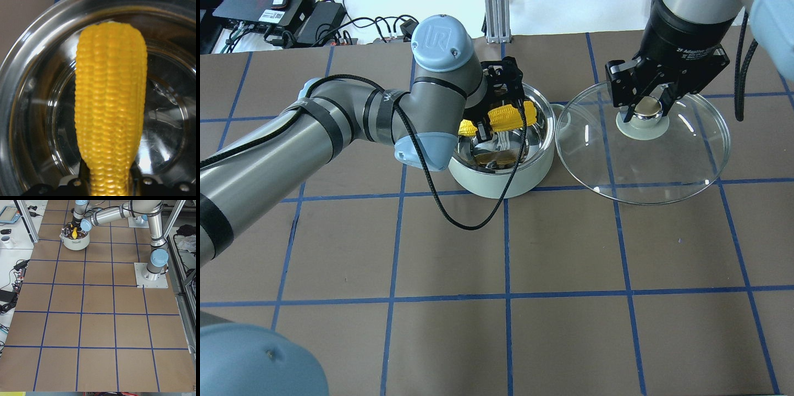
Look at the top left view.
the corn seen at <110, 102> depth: 12.7cm.
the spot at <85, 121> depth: 13.4cm.
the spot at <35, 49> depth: 16.7cm.
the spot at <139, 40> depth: 12.8cm.
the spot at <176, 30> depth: 16.6cm.
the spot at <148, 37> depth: 19.1cm.
